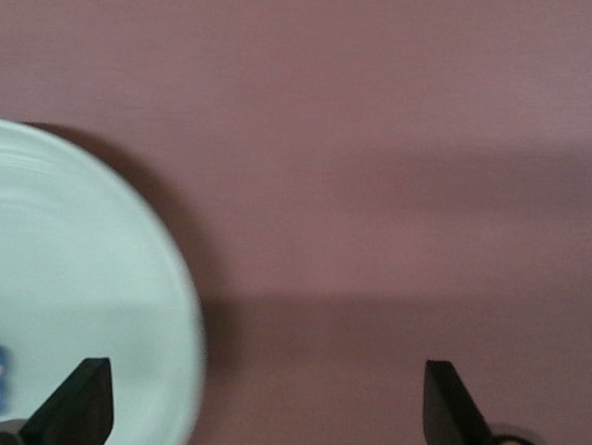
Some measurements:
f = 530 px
<question>What's the z-distance of the surface at [496, 84] from the camera?
1: 15.2 centimeters 2: 23.6 centimeters</question>
<answer>2</answer>
<question>Depth of the surface at [435, 66] from the viewer?
1: 16.8 centimeters 2: 33.1 centimeters 3: 23.6 centimeters</question>
<answer>3</answer>
<question>How far is the surface at [263, 66] from me, looking through this camera?
1: 14.4 centimeters 2: 23.8 centimeters</question>
<answer>2</answer>
<question>distance from camera to the surface at [375, 171]?
1: 47.8 centimeters 2: 24.4 centimeters 3: 93.8 centimeters</question>
<answer>2</answer>
<question>Find the depth of the surface at [105, 91].
1: 16.3 centimeters 2: 10.9 centimeters 3: 24.2 centimeters 4: 7.4 centimeters</question>
<answer>3</answer>
<question>Let me know the depth of the surface at [14, 65].
1: 24.2 centimeters 2: 58.3 centimeters 3: 37.6 centimeters</question>
<answer>1</answer>
<question>distance from the surface at [3, 132] to the surface at [263, 66]?
1: 17.9 centimeters 2: 11.5 centimeters</question>
<answer>2</answer>
<question>What is the true 3D distance from the surface at [496, 84] to the surface at [375, 171]?
1: 6.8 centimeters 2: 13.8 centimeters</question>
<answer>1</answer>
